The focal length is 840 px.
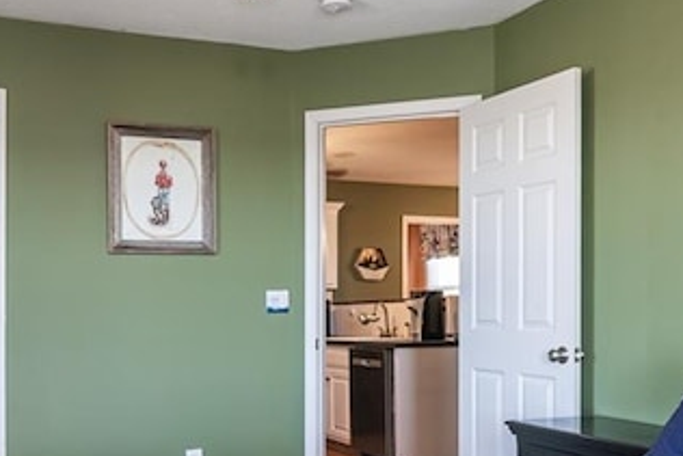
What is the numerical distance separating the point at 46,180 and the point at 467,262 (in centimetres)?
199

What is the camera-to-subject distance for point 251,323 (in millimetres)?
4194

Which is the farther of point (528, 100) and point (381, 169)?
point (381, 169)

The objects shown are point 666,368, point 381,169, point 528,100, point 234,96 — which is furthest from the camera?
point 381,169

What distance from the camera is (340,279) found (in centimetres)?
814

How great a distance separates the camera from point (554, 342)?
11.0 ft

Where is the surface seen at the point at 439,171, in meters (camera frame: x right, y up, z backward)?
(0.90, 0.50, -7.90)

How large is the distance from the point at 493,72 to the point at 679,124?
1201mm

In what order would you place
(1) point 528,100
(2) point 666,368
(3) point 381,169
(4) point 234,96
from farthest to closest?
(3) point 381,169 > (4) point 234,96 > (1) point 528,100 > (2) point 666,368

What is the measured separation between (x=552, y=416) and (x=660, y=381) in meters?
0.45

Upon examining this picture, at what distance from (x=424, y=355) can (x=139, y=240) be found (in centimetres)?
247

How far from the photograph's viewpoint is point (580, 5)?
3.59m

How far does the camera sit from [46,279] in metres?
3.80

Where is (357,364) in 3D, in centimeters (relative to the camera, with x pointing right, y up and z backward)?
(12, -101, -613)

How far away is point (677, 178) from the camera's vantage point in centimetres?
307

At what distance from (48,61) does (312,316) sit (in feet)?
5.74

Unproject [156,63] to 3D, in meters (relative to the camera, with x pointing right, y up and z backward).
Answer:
(-0.90, 0.79, -4.14)

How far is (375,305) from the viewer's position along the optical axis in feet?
25.6

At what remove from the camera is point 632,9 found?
333cm

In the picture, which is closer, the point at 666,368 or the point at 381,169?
the point at 666,368

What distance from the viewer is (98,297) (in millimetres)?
3900

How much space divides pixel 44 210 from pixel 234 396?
1275 millimetres
